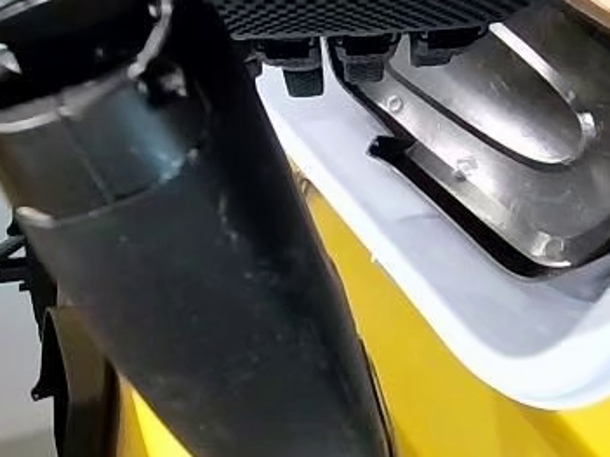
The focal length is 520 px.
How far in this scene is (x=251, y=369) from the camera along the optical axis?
80 mm

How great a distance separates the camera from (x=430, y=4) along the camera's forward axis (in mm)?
67

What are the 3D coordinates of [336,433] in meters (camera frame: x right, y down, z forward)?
(0.006, 0.036, 0.094)

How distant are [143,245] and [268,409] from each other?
0.037 metres

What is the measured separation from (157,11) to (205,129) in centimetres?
1.3

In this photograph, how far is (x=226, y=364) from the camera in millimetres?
79

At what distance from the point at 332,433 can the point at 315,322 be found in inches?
0.98

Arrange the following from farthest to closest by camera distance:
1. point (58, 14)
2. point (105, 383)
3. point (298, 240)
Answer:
1. point (105, 383)
2. point (298, 240)
3. point (58, 14)

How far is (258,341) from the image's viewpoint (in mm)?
78

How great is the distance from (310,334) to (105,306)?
30 mm

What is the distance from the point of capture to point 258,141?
2.67 inches

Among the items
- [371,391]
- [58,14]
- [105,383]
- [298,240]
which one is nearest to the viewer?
[58,14]

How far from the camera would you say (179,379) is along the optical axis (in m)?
0.078

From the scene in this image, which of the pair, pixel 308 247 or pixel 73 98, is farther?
pixel 308 247

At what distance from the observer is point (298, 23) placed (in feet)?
0.245

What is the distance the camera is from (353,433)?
0.097m

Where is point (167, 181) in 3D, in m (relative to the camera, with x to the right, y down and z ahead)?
(-0.016, -0.005, 0.061)

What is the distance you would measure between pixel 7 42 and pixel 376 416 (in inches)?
3.35

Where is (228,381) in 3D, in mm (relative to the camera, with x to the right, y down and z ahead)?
(-12, 23, 80)

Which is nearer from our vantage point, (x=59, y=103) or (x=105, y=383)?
(x=59, y=103)

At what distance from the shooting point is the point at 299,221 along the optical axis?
0.076 metres

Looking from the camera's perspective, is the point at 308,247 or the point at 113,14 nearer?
the point at 113,14
